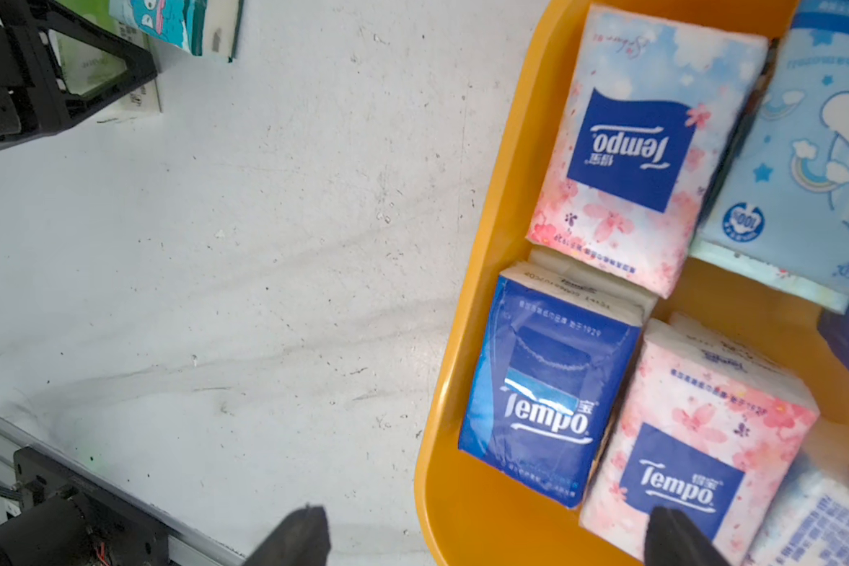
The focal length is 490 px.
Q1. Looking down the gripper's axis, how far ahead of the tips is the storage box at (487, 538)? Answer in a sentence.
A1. Measured along the approach axis, the fingertips are short of the storage box at (487, 538) by 3.0 inches.

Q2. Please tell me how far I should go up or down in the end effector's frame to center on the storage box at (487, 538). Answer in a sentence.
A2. For the arm to point straight at the storage box at (487, 538), its up/down shift in the tool frame is 4.3 inches down.

